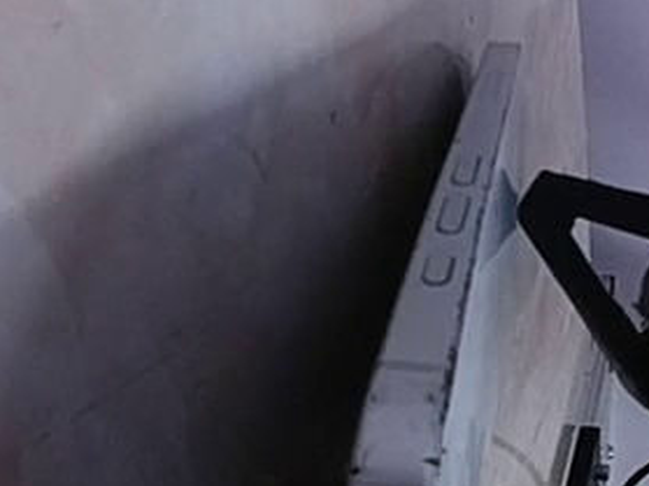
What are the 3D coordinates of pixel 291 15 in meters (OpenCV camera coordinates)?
(-0.005, -0.031, 0.110)

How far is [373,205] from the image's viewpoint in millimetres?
141

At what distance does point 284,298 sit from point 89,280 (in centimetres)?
4.0

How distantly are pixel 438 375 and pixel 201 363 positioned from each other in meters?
0.031

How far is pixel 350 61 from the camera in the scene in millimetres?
128

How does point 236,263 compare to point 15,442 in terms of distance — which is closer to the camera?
point 15,442

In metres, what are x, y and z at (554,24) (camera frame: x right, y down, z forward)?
(0.084, -0.080, 0.287)

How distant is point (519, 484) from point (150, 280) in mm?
228

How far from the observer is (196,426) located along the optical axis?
0.097 m

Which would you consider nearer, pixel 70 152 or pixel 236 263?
pixel 70 152

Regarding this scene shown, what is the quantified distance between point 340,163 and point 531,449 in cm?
20.3

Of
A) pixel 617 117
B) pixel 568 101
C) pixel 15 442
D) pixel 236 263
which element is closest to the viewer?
pixel 15 442

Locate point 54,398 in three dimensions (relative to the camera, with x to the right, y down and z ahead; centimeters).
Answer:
(-2.6, 1.5, 7.5)

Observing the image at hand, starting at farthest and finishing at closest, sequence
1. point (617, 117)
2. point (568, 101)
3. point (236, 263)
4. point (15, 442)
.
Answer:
point (617, 117), point (568, 101), point (236, 263), point (15, 442)

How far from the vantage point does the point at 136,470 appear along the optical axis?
0.086 metres

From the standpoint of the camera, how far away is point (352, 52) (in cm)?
12.9

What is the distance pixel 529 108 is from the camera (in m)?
0.251

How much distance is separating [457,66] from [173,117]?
105 mm

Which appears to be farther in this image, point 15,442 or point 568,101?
point 568,101

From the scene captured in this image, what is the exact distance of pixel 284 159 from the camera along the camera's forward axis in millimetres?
112

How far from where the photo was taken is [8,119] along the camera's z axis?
6.7 centimetres

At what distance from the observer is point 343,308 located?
132 mm

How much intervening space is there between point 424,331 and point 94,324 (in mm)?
34
